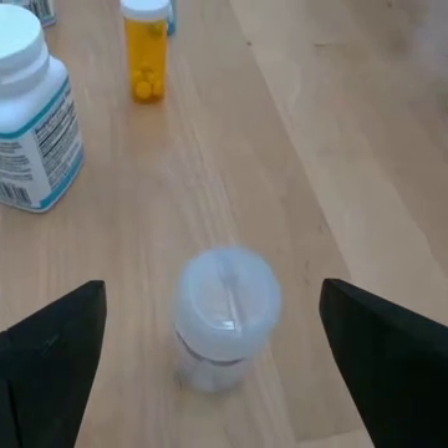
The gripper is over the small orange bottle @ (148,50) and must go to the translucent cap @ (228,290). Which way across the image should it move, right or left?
right
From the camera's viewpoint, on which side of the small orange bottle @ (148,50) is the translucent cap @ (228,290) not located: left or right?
left
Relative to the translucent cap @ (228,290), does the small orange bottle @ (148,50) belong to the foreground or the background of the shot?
the background
